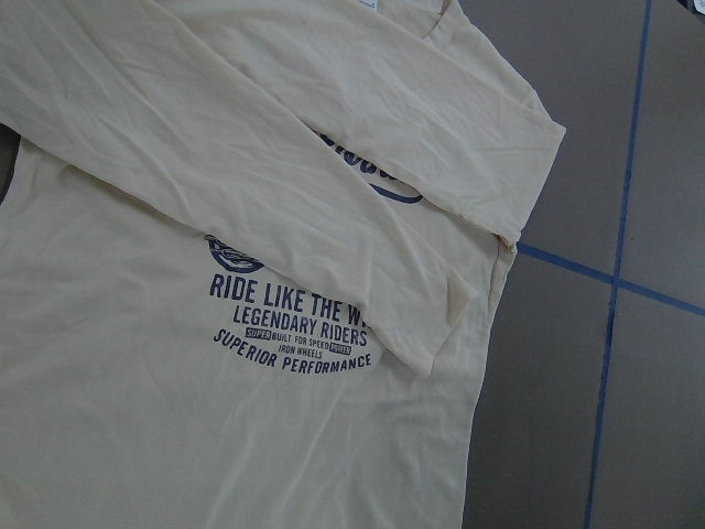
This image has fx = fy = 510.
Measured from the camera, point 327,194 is 41.4 cm away.
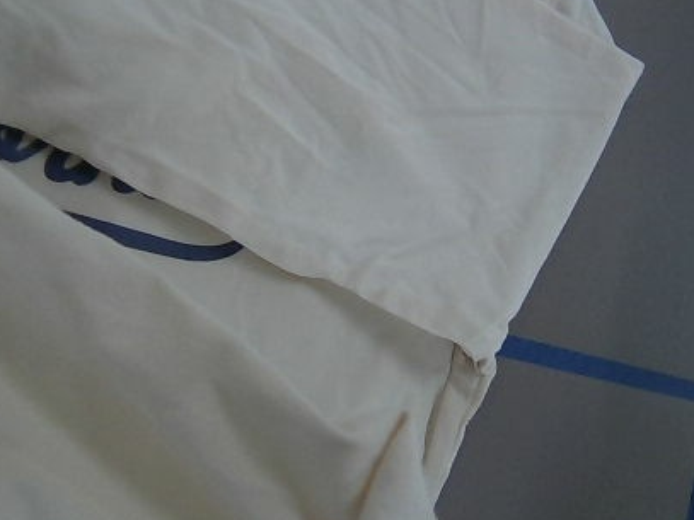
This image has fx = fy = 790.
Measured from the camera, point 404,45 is 29.0 cm away.
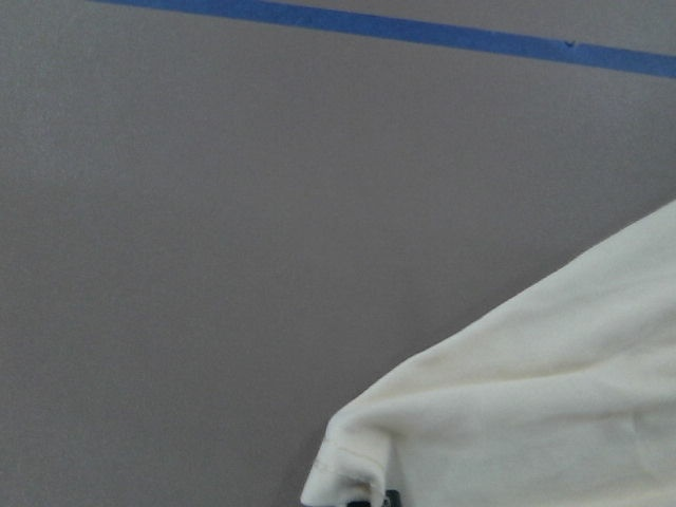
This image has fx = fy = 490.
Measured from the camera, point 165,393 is 16.4 cm away.
